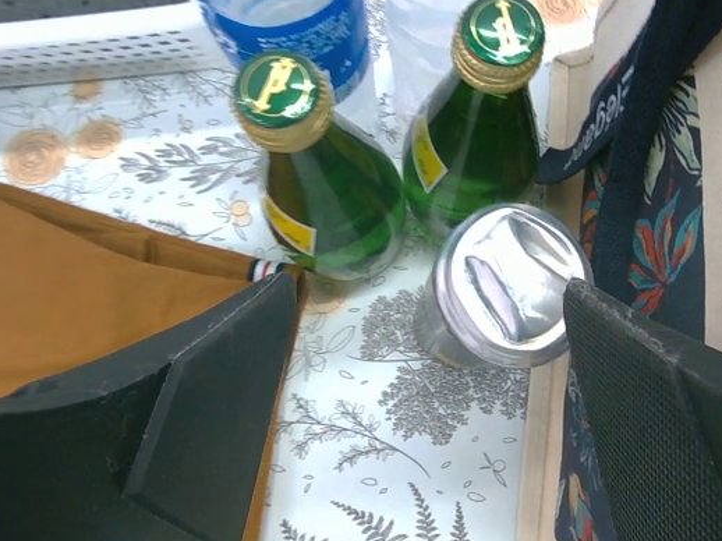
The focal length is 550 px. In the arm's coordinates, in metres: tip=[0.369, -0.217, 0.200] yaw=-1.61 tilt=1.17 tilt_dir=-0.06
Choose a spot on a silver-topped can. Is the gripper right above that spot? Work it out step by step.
Silver-topped can: pixel (491, 306)
Spot straight below the gripper: (410, 342)
Offset right in the image ≈ 0.023 m
Offset up in the image ≈ 0.001 m
Image right, in the arm's axes = (cos(yaw), sin(yaw)) = (cos(-1.61), sin(-1.61)) = (-0.039, -0.999)
Image up, in the arm's axes = (-sin(yaw), cos(yaw)) = (0.999, -0.039)
Move = offset right × image right + offset up × image up = 0.023 × (-0.039, -0.999) + 0.001 × (0.999, -0.039) = (0.000, -0.023) m
Goal = tip + move = (0.369, -0.217) + (0.000, -0.023) = (0.369, -0.240) m
Distance to move = √(0.000² + (-0.023)²) = 0.023 m
Lined up (within 0.02 m)? 0.023 ≥ 0.02, so no
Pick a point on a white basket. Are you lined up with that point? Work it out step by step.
White basket: pixel (148, 34)
Spot straight below the gripper: (410, 342)
Offset right in the image ≈ -0.126 m
Offset up in the image ≈ 0.130 m
Image right, in the arm's axes = (cos(yaw), sin(yaw)) = (cos(-1.61), sin(-1.61)) = (-0.039, -0.999)
Image up, in the arm's axes = (-sin(yaw), cos(yaw)) = (0.999, -0.039)
Move = offset right × image right + offset up × image up = -0.126 × (-0.039, -0.999) + 0.130 × (0.999, -0.039) = (0.135, 0.121) m
Goal = tip + move = (0.369, -0.217) + (0.135, 0.121) = (0.504, -0.096) m
Distance to move = √(0.135² + 0.121²) = 0.181 m
Lined up (within 0.02 m)? 0.181 ≥ 0.02, so no
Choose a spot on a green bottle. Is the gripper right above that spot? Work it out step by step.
Green bottle: pixel (333, 194)
Spot straight below the gripper: (410, 342)
Offset right in the image ≈ -0.033 m
Offset up in the image ≈ 0.045 m
Image right, in the arm's axes = (cos(yaw), sin(yaw)) = (cos(-1.61), sin(-1.61)) = (-0.039, -0.999)
Image up, in the arm's axes = (-sin(yaw), cos(yaw)) = (0.999, -0.039)
Move = offset right × image right + offset up × image up = -0.033 × (-0.039, -0.999) + 0.045 × (0.999, -0.039) = (0.046, 0.031) m
Goal = tip + move = (0.369, -0.217) + (0.046, 0.031) = (0.415, -0.186) m
Distance to move = √(0.046² + 0.031²) = 0.055 m
Lined up (within 0.02 m)? 0.055 ≥ 0.02, so no
